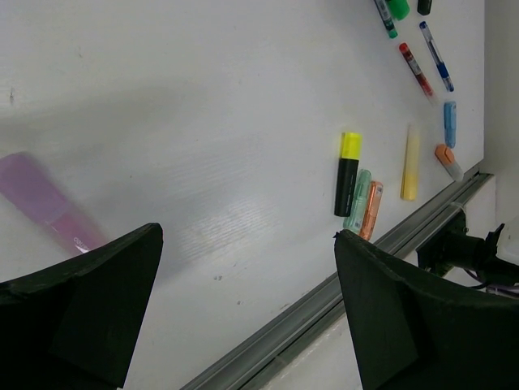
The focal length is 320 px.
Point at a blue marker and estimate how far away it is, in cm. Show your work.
Pixel: (449, 107)
Opposite edges: (450, 101), (450, 147)
Size in the image = 147 - 101 = 46 px
True size ~ 8.2 cm
Distance = focal length * true size / size in the image = 320 * 8.2 / 46 = 57.0 cm
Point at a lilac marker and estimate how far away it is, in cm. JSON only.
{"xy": [26, 186], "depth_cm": 19.2}
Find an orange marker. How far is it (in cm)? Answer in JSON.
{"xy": [377, 188], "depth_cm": 43.8}
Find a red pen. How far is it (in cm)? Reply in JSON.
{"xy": [404, 49], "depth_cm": 45.4}
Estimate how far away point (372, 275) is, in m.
0.100
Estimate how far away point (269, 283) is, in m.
0.348
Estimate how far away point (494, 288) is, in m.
0.559
